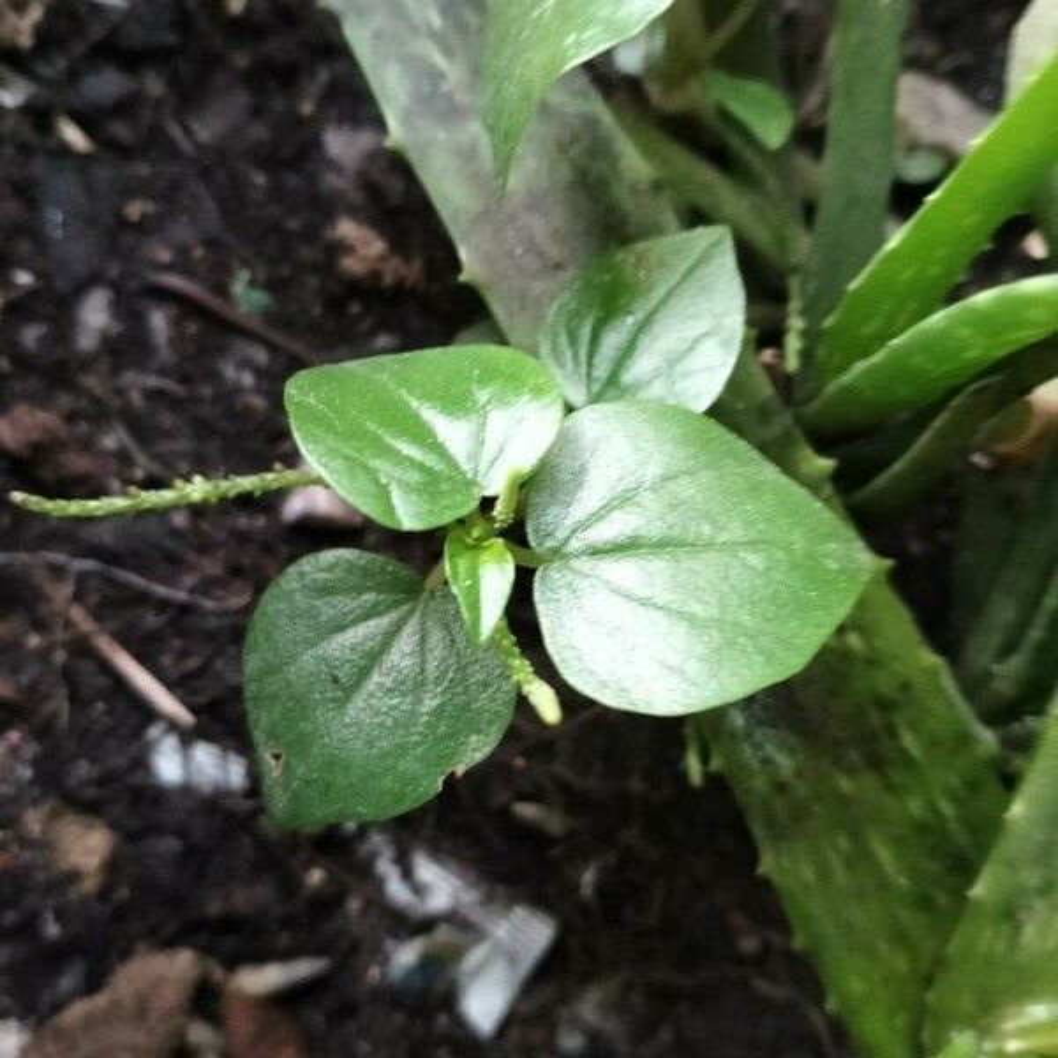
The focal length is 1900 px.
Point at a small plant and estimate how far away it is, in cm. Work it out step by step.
Pixel: (588, 517)
Opposite edges: (249, 707), (729, 432)
Size in the image = sqrt((729 - 249)**2 + (707 - 432)**2) = 553 px
True size ~ 4.9 cm
Distance = focal length * true size / size in the image = 1900 * 4.9 / 553 = 16.8 cm
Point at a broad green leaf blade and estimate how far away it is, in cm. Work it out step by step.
Pixel: (681, 563)
Opposite edges: (529, 482), (826, 637)
Size in the image = sqrt((826 - 529)**2 + (637 - 482)**2) = 335 px
True size ~ 2.9 cm
Distance = focal length * true size / size in the image = 1900 * 2.9 / 335 = 16.4 cm
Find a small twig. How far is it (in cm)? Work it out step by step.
Pixel: (230, 314)
Opposite edges: (149, 272), (321, 362)
Size in the image = sqrt((321 - 149)**2 + (362 - 272)**2) = 194 px
True size ~ 2.5 cm
Distance = focal length * true size / size in the image = 1900 * 2.5 / 194 = 24.5 cm
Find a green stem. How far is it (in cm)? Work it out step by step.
Pixel: (164, 496)
Opposite edges: (13, 503), (320, 478)
Size in the image = sqrt((320 - 13)**2 + (503 - 478)**2) = 308 px
True size ~ 2.8 cm
Distance = focal length * true size / size in the image = 1900 * 2.8 / 308 = 17.3 cm
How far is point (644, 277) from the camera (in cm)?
19.1
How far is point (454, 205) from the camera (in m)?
0.205
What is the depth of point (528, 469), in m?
0.165
